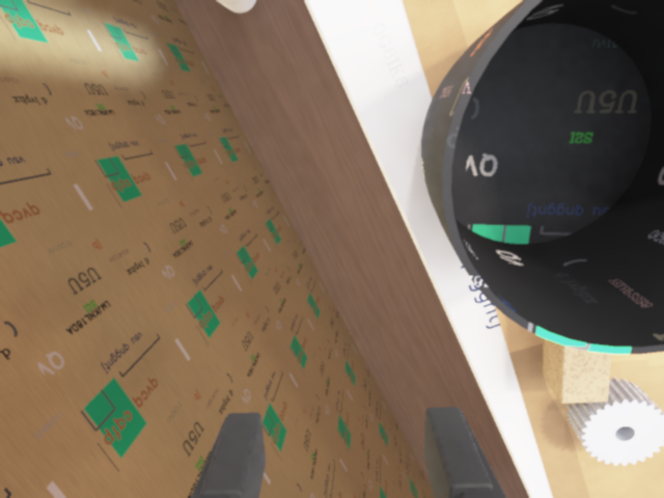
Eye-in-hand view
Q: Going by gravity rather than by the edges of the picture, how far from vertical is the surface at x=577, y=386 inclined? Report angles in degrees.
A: approximately 90 degrees
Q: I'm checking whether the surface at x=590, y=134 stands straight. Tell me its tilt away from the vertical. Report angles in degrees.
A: approximately 90 degrees
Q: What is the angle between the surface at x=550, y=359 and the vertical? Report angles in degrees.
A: approximately 0 degrees
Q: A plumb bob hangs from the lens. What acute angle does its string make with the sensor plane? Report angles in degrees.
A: approximately 71 degrees
